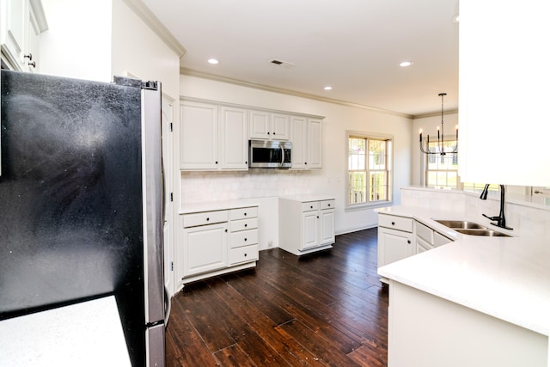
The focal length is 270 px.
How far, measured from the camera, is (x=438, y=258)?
1.48m

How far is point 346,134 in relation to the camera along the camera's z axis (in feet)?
18.1

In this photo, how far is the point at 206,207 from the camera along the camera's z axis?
3.32 meters

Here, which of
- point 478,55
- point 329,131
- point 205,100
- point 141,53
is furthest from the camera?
point 329,131

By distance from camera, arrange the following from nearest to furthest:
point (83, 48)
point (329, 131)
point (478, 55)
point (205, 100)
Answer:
point (478, 55), point (83, 48), point (205, 100), point (329, 131)

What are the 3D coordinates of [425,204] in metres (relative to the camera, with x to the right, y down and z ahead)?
(1.87, 0.26, 3.29)

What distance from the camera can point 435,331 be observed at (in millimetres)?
1152

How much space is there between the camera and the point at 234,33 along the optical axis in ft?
8.79

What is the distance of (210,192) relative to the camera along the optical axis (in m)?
3.90

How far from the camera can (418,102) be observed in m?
5.45

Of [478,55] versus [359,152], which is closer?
[478,55]

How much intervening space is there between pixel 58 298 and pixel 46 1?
6.34 ft

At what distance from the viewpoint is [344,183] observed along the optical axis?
18.1ft

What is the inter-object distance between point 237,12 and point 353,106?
152 inches

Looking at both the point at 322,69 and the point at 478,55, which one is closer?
the point at 478,55

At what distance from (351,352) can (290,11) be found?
2793 mm

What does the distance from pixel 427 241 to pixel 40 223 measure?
2.68 m

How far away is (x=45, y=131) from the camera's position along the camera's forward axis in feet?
2.83

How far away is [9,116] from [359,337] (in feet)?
8.19

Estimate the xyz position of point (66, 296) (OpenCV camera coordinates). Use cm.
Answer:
(-70, 38, 89)

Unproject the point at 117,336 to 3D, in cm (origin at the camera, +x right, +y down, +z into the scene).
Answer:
(-44, 42, 74)

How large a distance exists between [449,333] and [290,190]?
372cm

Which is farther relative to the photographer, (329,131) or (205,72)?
(329,131)
